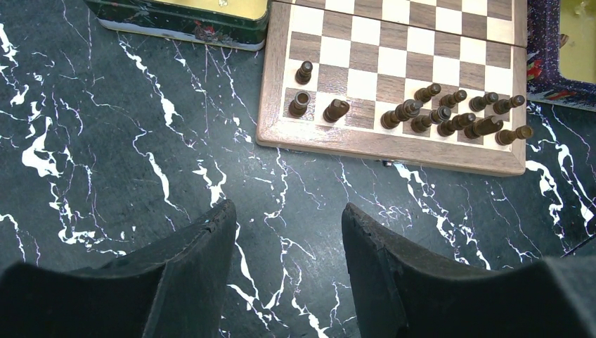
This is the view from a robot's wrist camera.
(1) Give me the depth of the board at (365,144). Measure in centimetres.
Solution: 30.1 cm
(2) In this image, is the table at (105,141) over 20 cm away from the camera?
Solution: Yep
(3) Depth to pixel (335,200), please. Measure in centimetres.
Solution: 31.6 cm
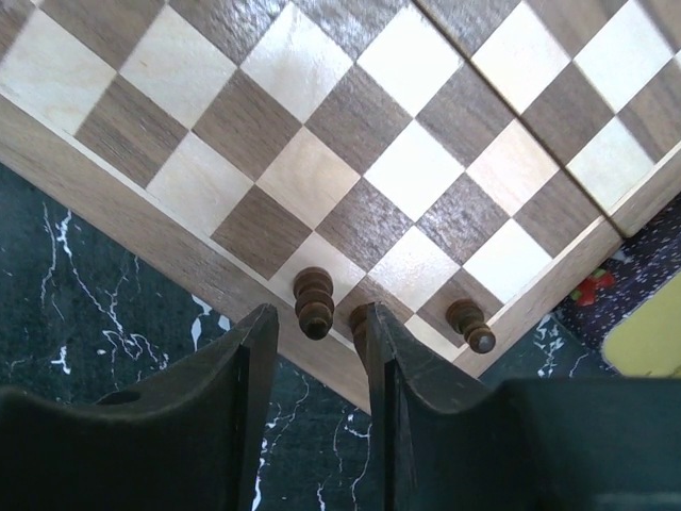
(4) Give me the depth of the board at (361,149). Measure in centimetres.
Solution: 18.2 cm
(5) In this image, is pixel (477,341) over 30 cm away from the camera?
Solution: Nope
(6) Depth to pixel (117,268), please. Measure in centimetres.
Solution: 21.6 cm
